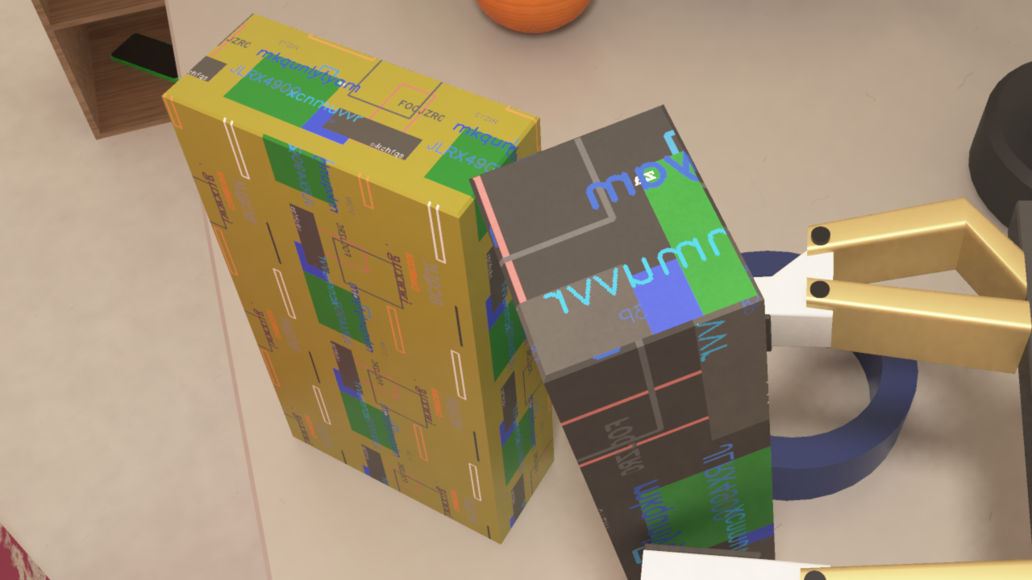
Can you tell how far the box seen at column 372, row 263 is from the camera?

315 millimeters.

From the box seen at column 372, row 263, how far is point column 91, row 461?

1242 millimeters.

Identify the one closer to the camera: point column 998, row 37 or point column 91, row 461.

Point column 998, row 37.

